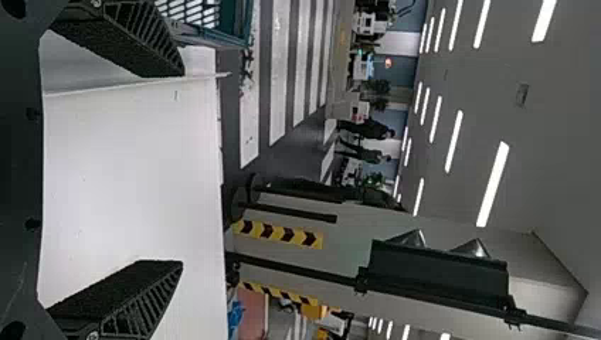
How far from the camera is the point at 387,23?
899.2 cm

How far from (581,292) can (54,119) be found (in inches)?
120.76

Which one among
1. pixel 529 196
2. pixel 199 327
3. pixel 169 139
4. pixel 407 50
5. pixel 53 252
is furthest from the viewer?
pixel 407 50

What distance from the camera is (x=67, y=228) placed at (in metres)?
0.371

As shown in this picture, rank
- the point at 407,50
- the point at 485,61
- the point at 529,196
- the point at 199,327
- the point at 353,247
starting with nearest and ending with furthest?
the point at 199,327
the point at 353,247
the point at 529,196
the point at 485,61
the point at 407,50

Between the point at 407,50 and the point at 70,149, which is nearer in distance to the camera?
the point at 70,149

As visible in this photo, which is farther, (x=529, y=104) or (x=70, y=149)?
(x=529, y=104)

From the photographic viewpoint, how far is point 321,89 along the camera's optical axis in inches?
225.66

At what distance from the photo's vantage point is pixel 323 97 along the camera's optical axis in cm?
618.1

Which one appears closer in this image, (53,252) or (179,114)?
(53,252)

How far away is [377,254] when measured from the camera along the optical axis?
1.758 meters

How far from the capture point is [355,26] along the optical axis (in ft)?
27.372

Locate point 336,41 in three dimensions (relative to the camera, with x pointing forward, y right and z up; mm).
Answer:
(6542, 769, 2712)

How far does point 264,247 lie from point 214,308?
2013 mm

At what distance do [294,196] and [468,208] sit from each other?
320.2 cm

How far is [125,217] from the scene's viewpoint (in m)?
0.459

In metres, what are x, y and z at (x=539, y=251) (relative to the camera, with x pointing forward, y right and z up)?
(2.601, 2.040, -0.709)

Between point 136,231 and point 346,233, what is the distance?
7.890 feet

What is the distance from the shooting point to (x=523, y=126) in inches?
134.17

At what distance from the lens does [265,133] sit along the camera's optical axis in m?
3.205

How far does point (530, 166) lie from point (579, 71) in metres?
0.965

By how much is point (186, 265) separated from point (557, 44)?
388.5cm

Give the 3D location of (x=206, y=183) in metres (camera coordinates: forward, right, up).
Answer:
(0.674, -0.207, -0.033)
